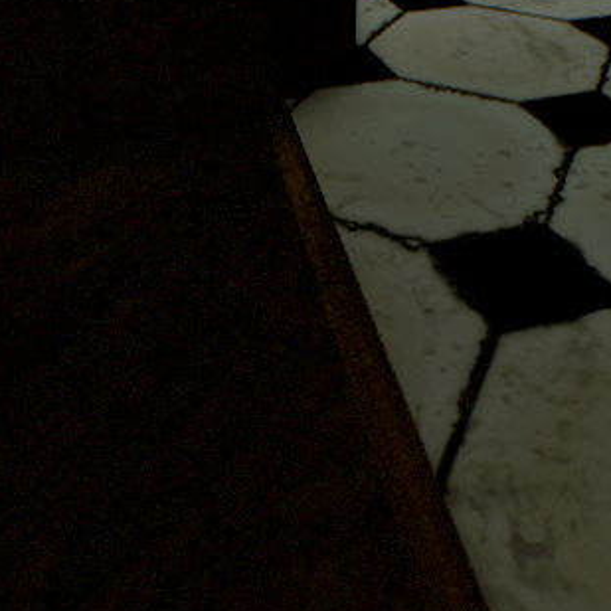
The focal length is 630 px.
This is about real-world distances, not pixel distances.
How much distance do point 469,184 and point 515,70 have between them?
0.39 metres

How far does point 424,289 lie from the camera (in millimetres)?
657

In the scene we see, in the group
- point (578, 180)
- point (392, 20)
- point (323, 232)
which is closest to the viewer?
point (323, 232)

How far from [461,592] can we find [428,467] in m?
0.10

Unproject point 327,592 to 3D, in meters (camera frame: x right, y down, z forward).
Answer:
(0.02, 0.19, 0.43)

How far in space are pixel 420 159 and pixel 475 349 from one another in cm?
35

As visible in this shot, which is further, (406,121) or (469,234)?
(406,121)

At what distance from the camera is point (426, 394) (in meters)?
0.56

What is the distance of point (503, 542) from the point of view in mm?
454

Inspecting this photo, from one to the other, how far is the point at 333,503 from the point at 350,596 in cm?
7

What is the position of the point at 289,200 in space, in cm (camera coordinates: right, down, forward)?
(-2, -13, 78)

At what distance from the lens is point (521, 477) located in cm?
49

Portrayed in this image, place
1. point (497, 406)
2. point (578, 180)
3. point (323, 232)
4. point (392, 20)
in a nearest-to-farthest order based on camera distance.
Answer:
1. point (497, 406)
2. point (323, 232)
3. point (578, 180)
4. point (392, 20)

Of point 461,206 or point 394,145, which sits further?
point 394,145

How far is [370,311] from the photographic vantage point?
0.63 meters

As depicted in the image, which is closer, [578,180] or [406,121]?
[578,180]

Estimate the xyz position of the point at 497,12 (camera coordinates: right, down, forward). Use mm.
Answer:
(400, -603, 1277)

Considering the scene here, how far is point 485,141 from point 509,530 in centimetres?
59

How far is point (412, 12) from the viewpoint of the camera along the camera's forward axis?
1.28 metres

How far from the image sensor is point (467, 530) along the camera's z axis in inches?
18.2

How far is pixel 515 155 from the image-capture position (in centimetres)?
86

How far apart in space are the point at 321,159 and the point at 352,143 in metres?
0.06

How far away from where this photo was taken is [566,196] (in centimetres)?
78
